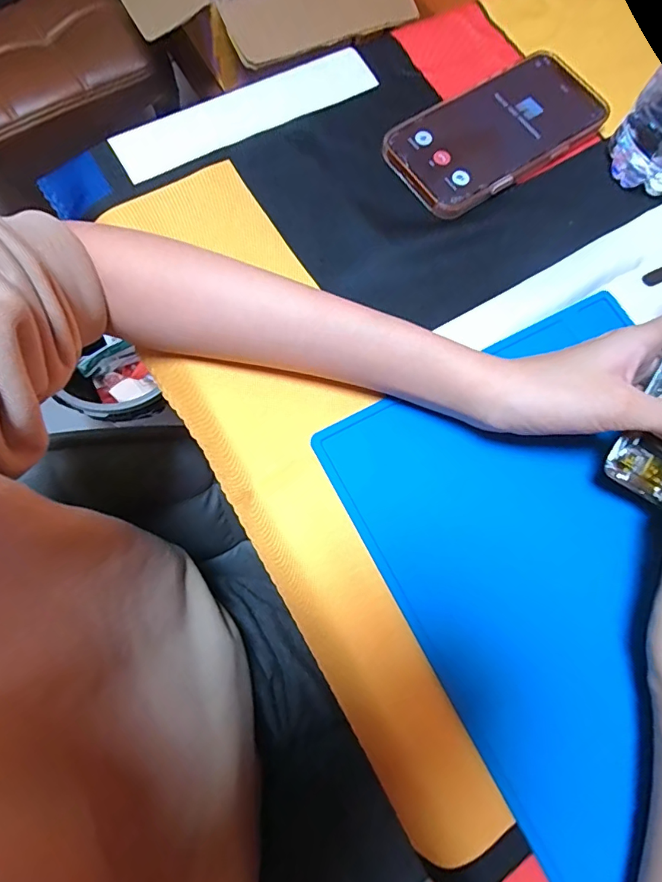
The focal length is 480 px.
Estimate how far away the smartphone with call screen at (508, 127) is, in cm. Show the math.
Edge pixels: (404, 184), (583, 83)
True size: about 15.2 cm
Apparent size = sqrt((583 - 404)^2 + (184 - 83)^2) = 206 px
Depth = focal length * true size / apparent size = 480 * 15.2 / 206 = 35.4 cm
